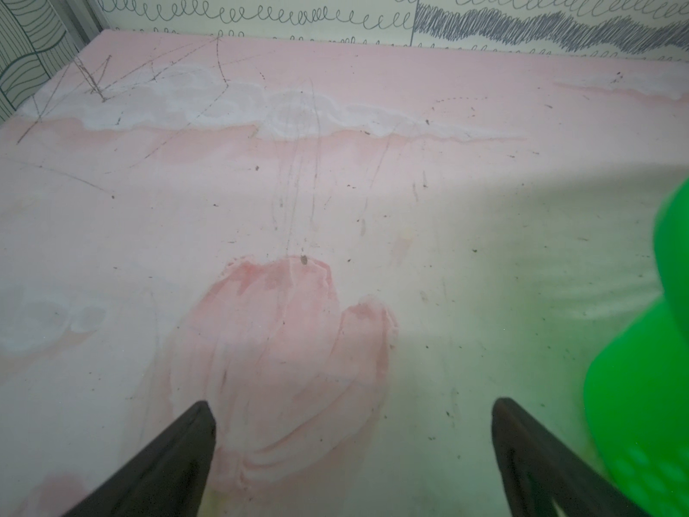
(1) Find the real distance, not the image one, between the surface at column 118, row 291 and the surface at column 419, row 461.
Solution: 0.176 meters
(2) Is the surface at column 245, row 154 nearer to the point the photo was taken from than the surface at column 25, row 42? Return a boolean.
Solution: true
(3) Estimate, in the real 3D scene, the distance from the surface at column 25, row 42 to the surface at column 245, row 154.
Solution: 0.296 meters
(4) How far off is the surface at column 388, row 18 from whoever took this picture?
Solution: 0.340 meters
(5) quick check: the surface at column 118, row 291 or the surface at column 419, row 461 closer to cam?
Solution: the surface at column 419, row 461
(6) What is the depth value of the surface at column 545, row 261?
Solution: 0.178 meters
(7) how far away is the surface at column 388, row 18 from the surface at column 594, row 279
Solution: 0.343 meters
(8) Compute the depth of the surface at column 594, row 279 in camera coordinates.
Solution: 0.170 meters
